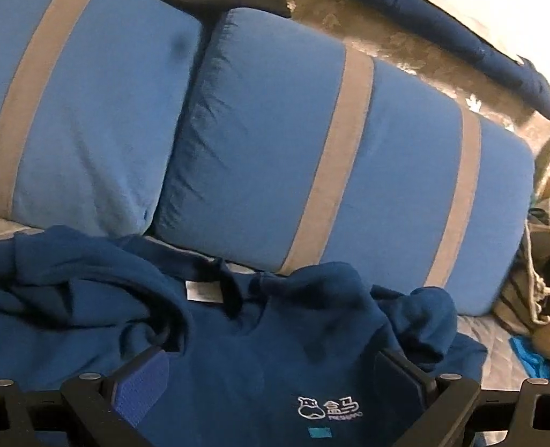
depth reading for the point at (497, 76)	591 mm
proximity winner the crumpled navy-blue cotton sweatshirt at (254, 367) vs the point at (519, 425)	the point at (519, 425)
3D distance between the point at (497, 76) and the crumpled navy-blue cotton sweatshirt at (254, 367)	621 mm
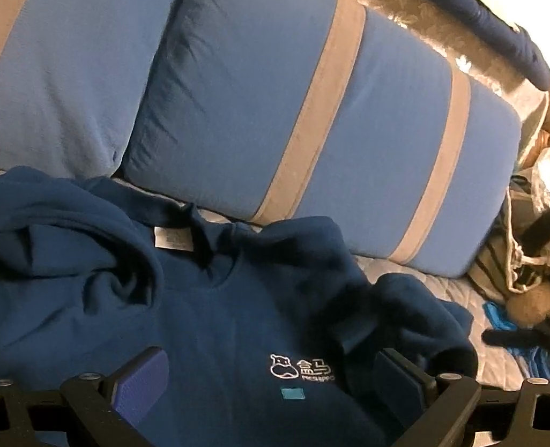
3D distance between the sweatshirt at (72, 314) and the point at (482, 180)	586 mm
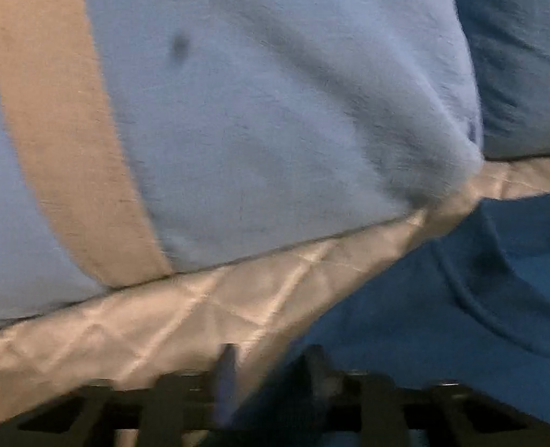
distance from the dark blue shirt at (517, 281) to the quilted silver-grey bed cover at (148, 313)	181 mm
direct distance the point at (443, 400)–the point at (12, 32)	197 mm
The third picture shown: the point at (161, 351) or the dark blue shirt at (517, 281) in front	the dark blue shirt at (517, 281)
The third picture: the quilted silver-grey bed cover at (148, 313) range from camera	200 mm
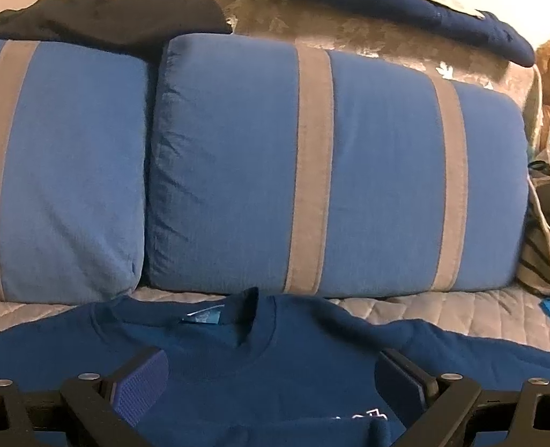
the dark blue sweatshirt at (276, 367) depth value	348 mm
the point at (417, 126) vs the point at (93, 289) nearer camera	the point at (93, 289)
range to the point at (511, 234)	555 mm
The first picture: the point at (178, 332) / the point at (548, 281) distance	631 mm
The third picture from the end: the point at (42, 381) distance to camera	189 mm
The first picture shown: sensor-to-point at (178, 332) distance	293 mm
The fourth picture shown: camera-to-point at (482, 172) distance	526 mm
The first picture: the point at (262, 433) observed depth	271 mm
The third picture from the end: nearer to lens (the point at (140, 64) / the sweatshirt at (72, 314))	the sweatshirt at (72, 314)
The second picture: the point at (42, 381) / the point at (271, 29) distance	402 mm
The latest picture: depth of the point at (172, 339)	360 mm
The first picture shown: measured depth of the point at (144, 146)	425 mm
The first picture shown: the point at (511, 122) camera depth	686 mm
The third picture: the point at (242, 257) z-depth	213 mm
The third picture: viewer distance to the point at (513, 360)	126 mm
